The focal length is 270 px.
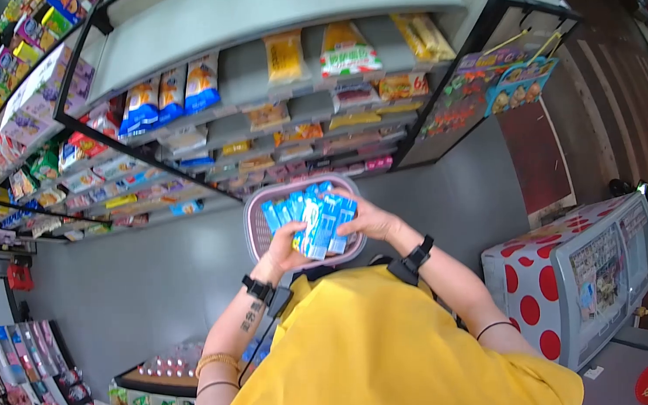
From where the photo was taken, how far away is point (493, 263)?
1.365 meters

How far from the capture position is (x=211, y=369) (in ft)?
1.313

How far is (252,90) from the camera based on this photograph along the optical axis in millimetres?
582

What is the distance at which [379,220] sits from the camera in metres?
0.523

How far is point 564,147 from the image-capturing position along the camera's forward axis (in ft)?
6.888

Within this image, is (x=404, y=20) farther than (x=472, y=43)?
Yes

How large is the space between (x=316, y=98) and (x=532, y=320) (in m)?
1.466

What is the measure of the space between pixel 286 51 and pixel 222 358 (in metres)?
0.662

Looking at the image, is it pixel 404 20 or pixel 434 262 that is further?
pixel 404 20

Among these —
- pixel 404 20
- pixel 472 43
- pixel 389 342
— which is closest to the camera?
pixel 389 342

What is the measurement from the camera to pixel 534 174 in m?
2.030

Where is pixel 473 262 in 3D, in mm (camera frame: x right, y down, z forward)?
(1128, 473, 1776)

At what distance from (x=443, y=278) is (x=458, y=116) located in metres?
0.619

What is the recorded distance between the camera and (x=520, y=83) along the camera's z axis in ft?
1.828

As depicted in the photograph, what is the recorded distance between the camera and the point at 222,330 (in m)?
0.461

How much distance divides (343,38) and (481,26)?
34.0 cm

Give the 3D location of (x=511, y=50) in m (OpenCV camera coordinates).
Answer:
(0.443, -0.339, 0.432)

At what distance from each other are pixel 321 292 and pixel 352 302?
0.102m

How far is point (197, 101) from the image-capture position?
1.808ft

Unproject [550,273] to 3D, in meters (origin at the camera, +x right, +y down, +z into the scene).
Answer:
(1.033, 0.352, 0.864)

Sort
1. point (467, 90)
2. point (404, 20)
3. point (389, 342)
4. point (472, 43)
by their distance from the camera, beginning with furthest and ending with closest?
point (467, 90)
point (404, 20)
point (472, 43)
point (389, 342)

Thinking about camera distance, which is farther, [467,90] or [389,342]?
[467,90]

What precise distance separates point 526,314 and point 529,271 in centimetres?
25.8
